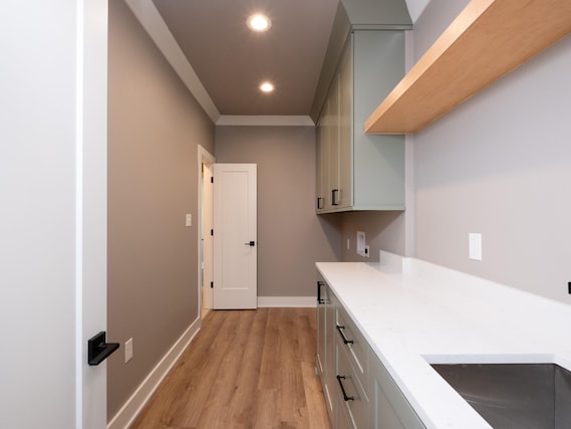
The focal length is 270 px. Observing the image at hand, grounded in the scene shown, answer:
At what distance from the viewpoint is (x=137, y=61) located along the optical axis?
5.77 ft

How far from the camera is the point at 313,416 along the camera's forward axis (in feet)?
5.67

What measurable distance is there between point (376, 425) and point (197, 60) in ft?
8.95

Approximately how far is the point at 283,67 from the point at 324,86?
426 mm

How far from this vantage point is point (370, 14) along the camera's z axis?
1.69 metres

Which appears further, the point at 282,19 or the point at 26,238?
the point at 282,19

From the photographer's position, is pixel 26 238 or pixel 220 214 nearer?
pixel 26 238

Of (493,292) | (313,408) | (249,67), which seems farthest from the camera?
(249,67)

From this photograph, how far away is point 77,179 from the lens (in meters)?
0.67

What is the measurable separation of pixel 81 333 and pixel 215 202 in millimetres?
3067

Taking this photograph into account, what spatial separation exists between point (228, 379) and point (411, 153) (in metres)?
2.12

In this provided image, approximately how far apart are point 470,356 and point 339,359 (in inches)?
28.0

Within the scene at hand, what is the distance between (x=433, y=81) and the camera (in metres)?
1.12

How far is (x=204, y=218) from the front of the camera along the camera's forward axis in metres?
3.82

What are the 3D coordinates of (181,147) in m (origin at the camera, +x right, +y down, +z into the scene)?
(-0.98, -0.63, 2.53)

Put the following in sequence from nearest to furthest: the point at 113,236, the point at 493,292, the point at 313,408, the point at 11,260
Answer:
the point at 11,260 < the point at 493,292 < the point at 113,236 < the point at 313,408

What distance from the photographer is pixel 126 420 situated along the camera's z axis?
161 centimetres

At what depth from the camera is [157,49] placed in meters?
2.01

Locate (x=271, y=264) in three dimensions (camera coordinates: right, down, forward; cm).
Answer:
(-20, 71, 383)

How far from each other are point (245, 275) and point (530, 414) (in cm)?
319

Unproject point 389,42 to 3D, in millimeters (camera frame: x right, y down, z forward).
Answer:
(654, -1079, 1721)

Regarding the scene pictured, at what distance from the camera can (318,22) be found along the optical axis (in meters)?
1.93
